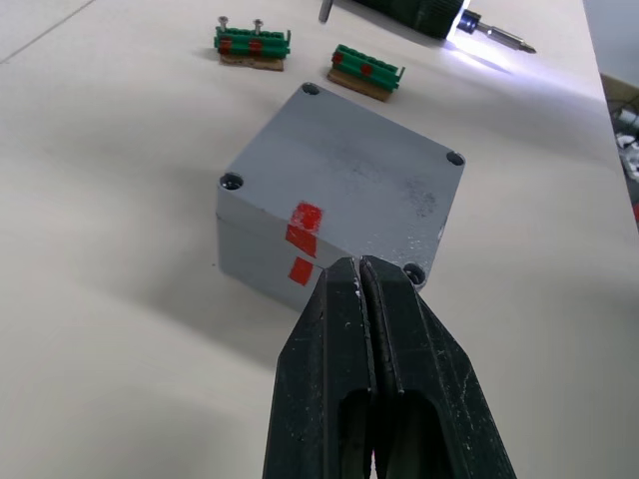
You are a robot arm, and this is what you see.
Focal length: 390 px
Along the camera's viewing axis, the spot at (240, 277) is 166 millimetres out.
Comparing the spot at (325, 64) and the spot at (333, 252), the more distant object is the spot at (325, 64).
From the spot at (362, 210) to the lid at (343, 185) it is 13 millimetres.
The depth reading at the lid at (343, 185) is 148 millimetres.
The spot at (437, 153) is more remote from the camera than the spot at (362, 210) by 28 millimetres.
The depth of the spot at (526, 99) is 315 millimetres.
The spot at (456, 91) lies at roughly 297 millimetres from the camera.
